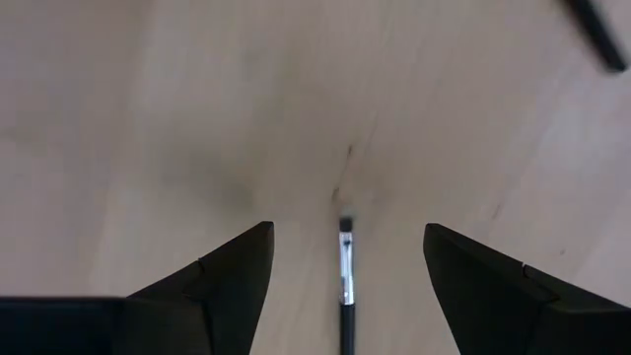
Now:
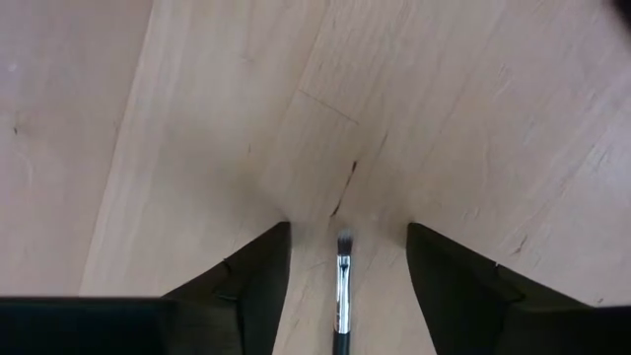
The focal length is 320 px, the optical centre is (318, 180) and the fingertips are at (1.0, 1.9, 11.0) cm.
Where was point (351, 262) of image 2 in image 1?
[353, 238]
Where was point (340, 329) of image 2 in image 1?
[346, 301]
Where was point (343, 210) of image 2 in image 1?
[343, 190]
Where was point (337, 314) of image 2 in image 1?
[342, 288]
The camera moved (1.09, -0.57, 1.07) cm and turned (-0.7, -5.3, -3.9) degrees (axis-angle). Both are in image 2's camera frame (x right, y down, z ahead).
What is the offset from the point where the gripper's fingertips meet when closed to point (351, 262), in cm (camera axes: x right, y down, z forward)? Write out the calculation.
In image 1: (353, 238)
Lens distortion: small
With the camera's turn undone = (353, 238) rotated by (0.7, 5.3, 3.9) degrees = (379, 238)
Shift in x = 379 − 351 = 28 px
Pixels from centre = 379 − 318 = 61 px
Depth = (focal length × move right − pixels from centre × move ahead) / shift = (320 × 1.09 − 61 × 1.07) / 28 = (348.8 − 65.27) / 28 = 283.53 / 28 = 10.1 cm
Right of the camera = (x − centre x) × depth / focal length = (351 − 318) × 10.1 / 320 = 1.0 cm
Down from the camera = (y − centre y) × depth / focal length = (262 − 180) × 10.1 / 320 = 2.6 cm
Offset = (right, down, depth) − fingertips = (1.0, 2.6, 10.1) − (1.0, 1.9, 11.0) = (0.0, 0.7, -0.9) cm
Between the fingers? yes
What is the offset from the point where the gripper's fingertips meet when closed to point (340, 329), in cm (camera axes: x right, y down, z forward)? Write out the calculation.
In image 1: (346, 301)
Lens distortion: small
With the camera's turn undone = (346, 301) rotated by (0.7, 5.3, 3.9) degrees = (368, 301)
Shift in x = 368 − 340 = 28 px
Pixels from centre = 368 − 318 = 50 px
Depth = (focal length × move right − pixels from centre × move ahead) / shift = (320 × 1.09 − 50 × 1.07) / 28 = (348.8 − 53.5) / 28 = 295.3 / 28 = 10.5 cm
Right of the camera = (x − centre x) × depth / focal length = (340 − 318) × 10.5 / 320 = 0.7 cm
Down from the camera = (y − centre y) × depth / focal length = (329 − 180) × 10.5 / 320 = 4.9 cm
Offset = (right, down, depth) − fingertips = (0.7, 4.9, 10.5) − (1.0, 1.9, 11.0) = (-0.3, 3.0, -0.5) cm
Between the fingers? no
